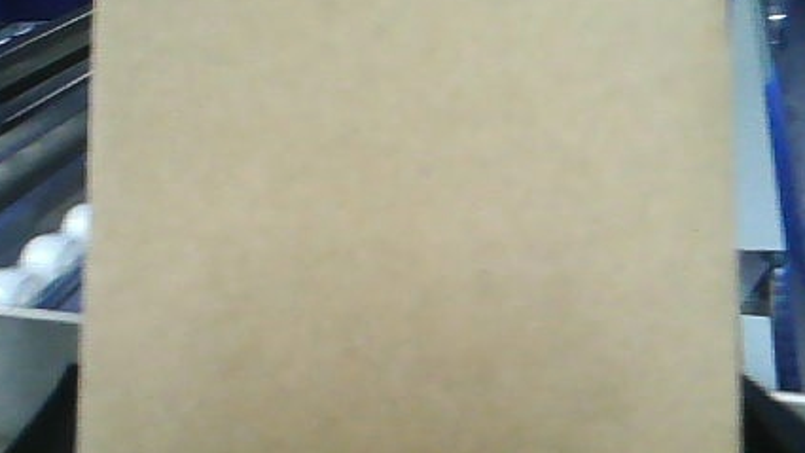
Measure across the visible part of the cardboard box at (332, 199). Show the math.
Physical size ≈ 5.7 cm
Edges: (91, 199), (732, 199)
Apparent size = 732 - 91 = 641 px
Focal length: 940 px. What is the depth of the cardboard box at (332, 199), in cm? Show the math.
Distance = focal length × physical size / apparent size = 940 × 5.7 / 641 = 8.4 cm
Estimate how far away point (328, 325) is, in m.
0.083
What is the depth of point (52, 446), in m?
0.094
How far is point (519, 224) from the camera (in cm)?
8.2
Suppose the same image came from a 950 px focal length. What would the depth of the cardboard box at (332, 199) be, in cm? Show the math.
Distance = focal length × physical size / apparent size = 950 × 5.7 / 641 = 8.4 cm
